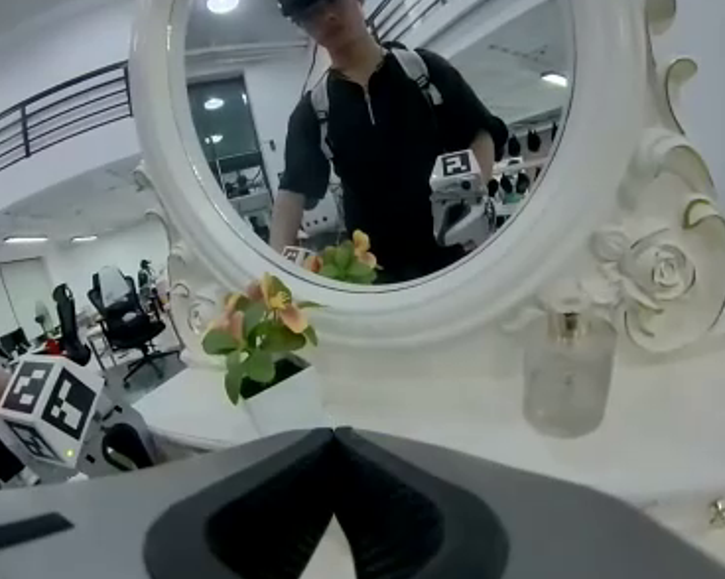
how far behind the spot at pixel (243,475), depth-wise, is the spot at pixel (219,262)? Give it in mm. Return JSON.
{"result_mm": 268}
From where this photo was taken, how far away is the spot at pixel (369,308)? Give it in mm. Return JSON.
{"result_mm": 293}
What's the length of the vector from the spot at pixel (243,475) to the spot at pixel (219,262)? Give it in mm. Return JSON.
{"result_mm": 313}
